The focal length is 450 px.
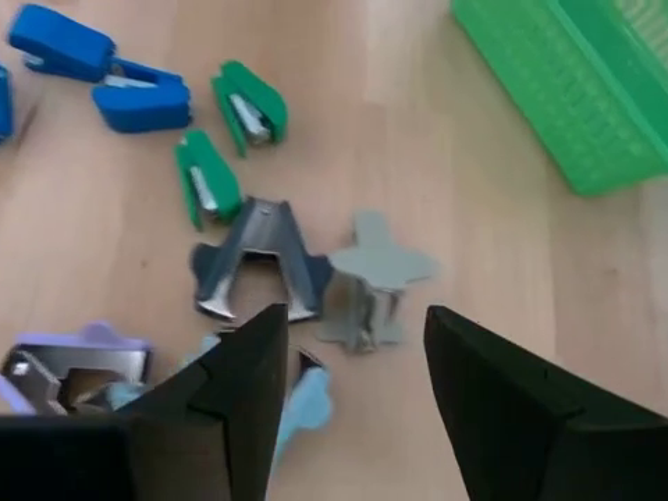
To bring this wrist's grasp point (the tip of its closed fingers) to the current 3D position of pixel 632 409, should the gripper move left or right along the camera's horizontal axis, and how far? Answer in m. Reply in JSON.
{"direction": "right", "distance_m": 0.033}

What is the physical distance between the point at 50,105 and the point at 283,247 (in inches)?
4.87

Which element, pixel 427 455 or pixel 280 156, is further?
pixel 280 156

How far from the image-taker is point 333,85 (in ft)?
0.718

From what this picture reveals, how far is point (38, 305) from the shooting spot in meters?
0.168

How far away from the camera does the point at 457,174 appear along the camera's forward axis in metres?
0.214

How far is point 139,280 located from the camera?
0.581ft

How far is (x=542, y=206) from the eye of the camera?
0.709ft

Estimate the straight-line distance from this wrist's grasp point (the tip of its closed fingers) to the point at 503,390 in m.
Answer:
0.043

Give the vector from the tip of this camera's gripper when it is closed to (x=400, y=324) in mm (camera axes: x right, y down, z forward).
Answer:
(20, 12, 78)

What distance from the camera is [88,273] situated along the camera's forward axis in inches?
6.88

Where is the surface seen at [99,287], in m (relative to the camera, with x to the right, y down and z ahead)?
(-0.092, 0.014, 0.174)

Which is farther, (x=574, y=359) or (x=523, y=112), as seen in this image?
(x=523, y=112)

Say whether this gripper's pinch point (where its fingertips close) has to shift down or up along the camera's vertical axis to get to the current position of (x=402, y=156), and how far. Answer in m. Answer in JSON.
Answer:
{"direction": "up", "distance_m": 0.063}

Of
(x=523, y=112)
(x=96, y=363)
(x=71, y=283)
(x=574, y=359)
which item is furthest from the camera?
(x=523, y=112)

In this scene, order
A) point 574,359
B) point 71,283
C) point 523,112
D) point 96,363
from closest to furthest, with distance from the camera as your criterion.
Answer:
point 96,363
point 71,283
point 574,359
point 523,112

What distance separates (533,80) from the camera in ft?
0.686

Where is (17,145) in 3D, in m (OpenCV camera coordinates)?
(-0.134, -0.045, 0.186)

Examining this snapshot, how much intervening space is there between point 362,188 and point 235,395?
152mm

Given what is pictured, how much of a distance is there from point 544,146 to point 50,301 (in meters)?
0.232

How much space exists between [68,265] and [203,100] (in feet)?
0.304

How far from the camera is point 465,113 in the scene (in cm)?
22.6

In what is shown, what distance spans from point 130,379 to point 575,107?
20.4 centimetres

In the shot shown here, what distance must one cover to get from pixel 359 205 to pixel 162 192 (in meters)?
0.085

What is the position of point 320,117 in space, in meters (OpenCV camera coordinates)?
(-0.006, -0.063, 0.212)

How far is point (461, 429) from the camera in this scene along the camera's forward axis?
0.087 metres

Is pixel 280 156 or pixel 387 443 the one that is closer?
pixel 387 443
